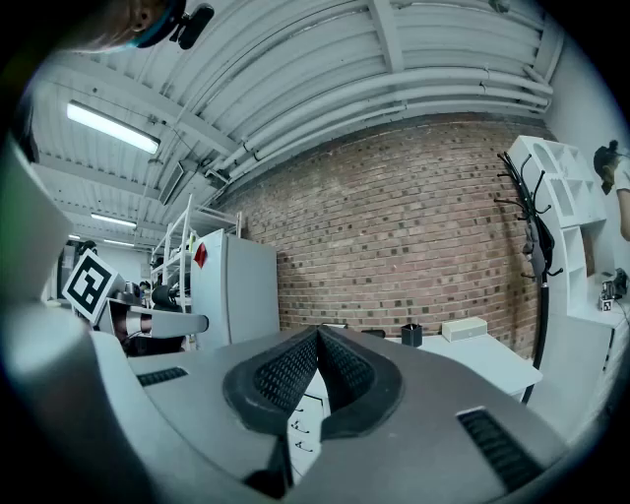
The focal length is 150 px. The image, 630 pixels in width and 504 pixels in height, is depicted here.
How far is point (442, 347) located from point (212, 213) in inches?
84.59

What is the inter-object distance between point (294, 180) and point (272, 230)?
1.860 feet

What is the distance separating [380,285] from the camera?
0.97 m

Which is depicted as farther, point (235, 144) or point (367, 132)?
point (235, 144)

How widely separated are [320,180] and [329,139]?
52.4cm

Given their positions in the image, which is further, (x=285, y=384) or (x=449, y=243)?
(x=449, y=243)

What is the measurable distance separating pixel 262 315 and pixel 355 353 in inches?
45.26

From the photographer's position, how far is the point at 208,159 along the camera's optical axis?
1624mm

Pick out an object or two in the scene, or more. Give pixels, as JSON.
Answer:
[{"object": "desk", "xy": [487, 359]}]

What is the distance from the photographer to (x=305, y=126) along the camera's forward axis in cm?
112.3

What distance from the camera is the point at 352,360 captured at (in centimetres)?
7.1

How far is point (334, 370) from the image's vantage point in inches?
3.26

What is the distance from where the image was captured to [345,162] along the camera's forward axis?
1.21m

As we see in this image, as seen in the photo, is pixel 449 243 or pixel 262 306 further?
pixel 262 306

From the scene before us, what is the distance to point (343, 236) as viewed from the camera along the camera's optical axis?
113.5 centimetres

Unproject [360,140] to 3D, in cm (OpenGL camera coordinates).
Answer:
(40.1, 105.8, -117.7)

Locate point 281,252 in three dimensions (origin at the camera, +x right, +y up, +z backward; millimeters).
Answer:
(-348, 3, -1376)

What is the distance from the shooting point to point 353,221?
3.641ft
